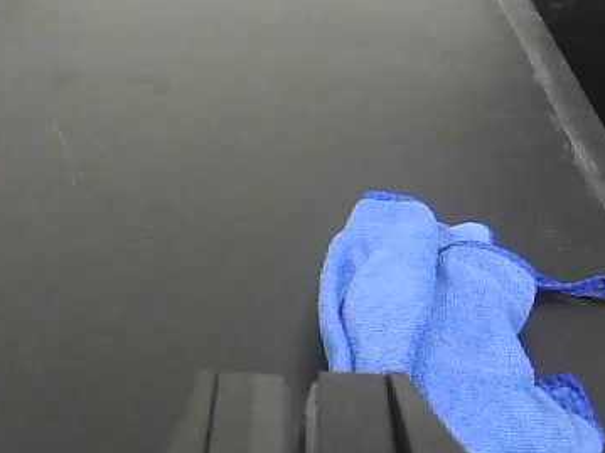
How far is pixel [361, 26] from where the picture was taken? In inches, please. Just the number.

23

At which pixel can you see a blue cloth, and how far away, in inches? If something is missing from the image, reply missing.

[454, 341], 11 inches

